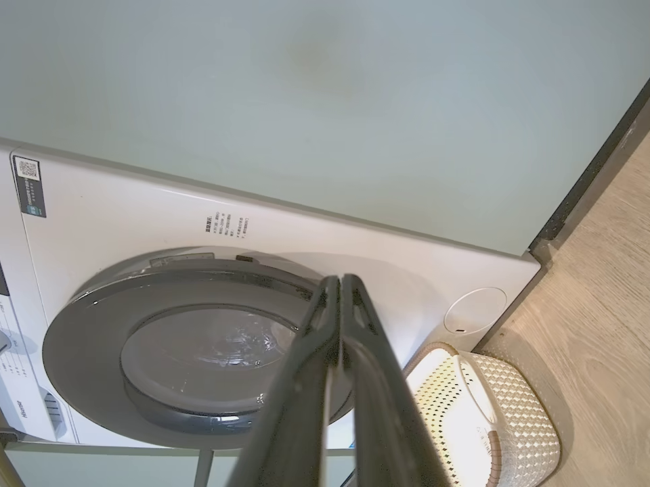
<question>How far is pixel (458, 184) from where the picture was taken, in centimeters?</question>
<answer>Approximately 38.9 cm</answer>
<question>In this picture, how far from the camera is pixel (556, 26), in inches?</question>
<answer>Approximately 12.0 in</answer>
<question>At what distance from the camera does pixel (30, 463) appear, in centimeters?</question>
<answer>Approximately 63.7 cm</answer>
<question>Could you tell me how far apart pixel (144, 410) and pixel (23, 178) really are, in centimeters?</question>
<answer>Approximately 42.2 cm</answer>
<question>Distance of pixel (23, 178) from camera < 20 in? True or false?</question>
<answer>True</answer>
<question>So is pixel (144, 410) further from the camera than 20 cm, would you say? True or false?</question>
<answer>True</answer>
